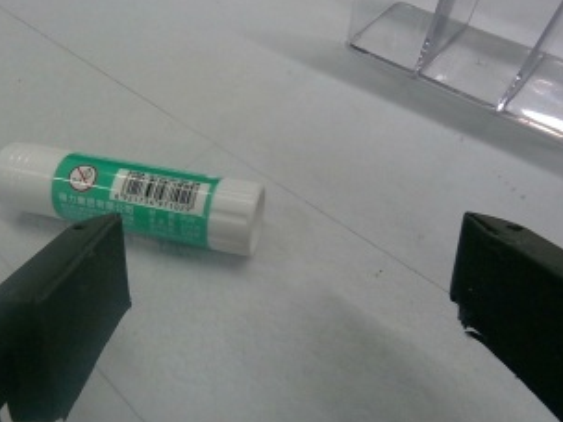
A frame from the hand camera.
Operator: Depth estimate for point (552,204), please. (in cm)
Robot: 16.5 cm.
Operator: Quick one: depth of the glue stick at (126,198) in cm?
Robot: 13.0 cm, roughly.
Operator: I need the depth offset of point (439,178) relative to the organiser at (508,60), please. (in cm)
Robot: Depth difference is -4.7 cm.
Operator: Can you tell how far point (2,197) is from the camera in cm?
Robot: 13.7 cm from the camera.
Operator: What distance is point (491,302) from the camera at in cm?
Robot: Estimated at 8.5 cm.
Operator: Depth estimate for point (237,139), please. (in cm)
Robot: Its depth is about 18.0 cm.
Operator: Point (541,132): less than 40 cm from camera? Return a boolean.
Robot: True
